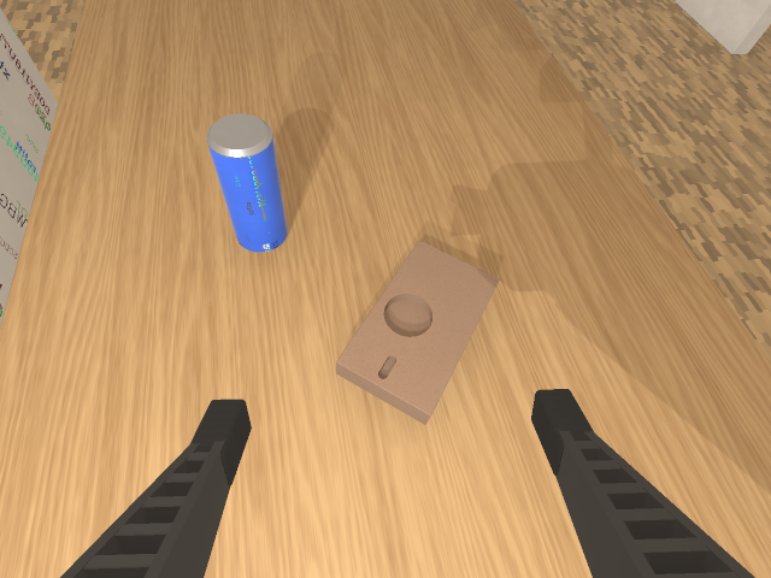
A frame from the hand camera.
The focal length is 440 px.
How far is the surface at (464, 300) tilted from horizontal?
0 deg
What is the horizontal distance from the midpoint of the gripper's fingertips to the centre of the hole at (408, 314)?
173 mm
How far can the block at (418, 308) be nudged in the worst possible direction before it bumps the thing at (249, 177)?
125 mm
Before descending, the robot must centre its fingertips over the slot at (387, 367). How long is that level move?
118 mm
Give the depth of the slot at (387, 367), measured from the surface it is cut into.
7 mm
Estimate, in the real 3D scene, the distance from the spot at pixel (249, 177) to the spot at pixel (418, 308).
192 mm
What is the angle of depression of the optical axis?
57 deg
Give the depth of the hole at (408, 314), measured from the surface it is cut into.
12 mm
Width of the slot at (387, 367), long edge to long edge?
8 mm
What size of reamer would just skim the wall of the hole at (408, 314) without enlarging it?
45 mm
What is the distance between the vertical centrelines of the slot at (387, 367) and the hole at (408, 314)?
56 mm
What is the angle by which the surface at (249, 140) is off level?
1 deg
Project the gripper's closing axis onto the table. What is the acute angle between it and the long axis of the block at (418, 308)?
59 deg
